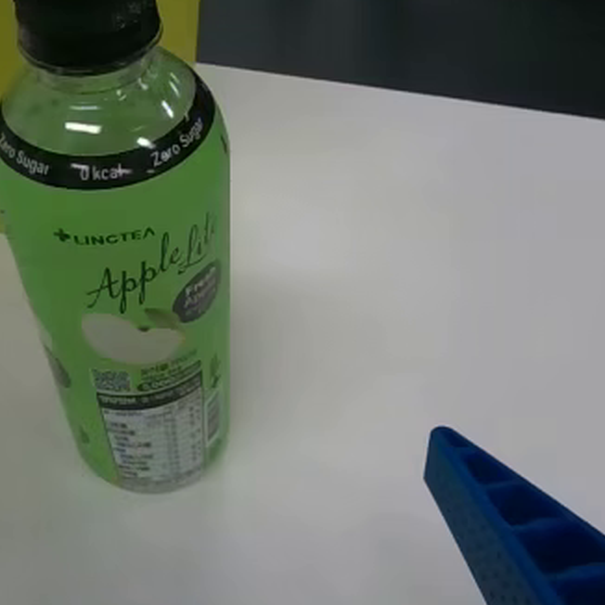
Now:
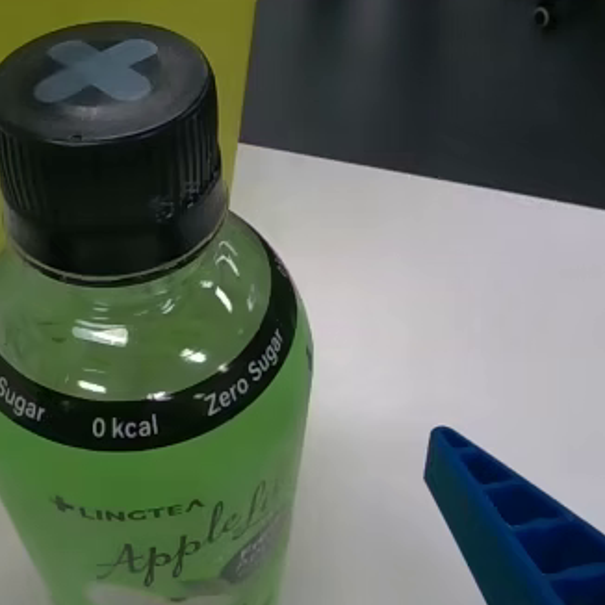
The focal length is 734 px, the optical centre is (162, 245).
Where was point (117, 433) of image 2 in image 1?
[96, 176]
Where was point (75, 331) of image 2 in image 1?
[67, 112]
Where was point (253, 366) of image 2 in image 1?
[182, 137]
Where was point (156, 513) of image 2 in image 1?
[124, 237]
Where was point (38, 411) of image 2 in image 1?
[45, 167]
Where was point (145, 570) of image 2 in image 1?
[120, 296]
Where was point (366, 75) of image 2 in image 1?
[335, 21]
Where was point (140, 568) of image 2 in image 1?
[116, 294]
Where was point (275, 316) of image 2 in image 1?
[197, 110]
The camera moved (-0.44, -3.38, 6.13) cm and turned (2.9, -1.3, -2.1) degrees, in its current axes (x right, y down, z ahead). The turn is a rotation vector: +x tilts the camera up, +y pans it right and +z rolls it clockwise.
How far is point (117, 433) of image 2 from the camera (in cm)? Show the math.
Match in image 1: (96, 176)
Lens distortion: small
Without the rotation = (96, 176) rotated by (-2.9, 1.3, 2.1) degrees = (115, 211)
Disparity in y = 211 - 433 = -222 px
Pixels from centre = 211 - 245 = -34 px
Depth = (focal length * move down - pixels from centre * move ahead) / disparity = (734 * (-3.38) - (-34) * 6.13) / (-222) = (-2480.92 - (-208.42)) / (-222) = -2272.5 / (-222) = 10.2 cm
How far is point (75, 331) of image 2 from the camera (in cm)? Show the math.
Match in image 1: (67, 112)
Lens distortion: small
Without the rotation = (67, 112) rotated by (-2.9, 1.3, 2.1) degrees = (89, 147)
Disparity in y = 147 - 331 = -184 px
Pixels from centre = 147 - 245 = -98 px
Depth = (focal length * move down - pixels from centre * move ahead) / disparity = (734 * (-3.38) - (-98) * 6.13) / (-184) = (-2480.92 - (-600.74)) / (-184) = -1880.18 / (-184) = 10.2 cm
